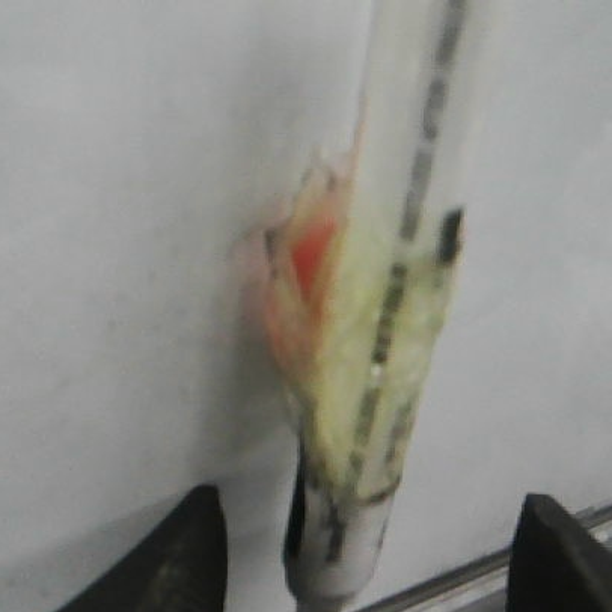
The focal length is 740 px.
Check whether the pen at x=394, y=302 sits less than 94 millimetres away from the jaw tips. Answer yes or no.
yes
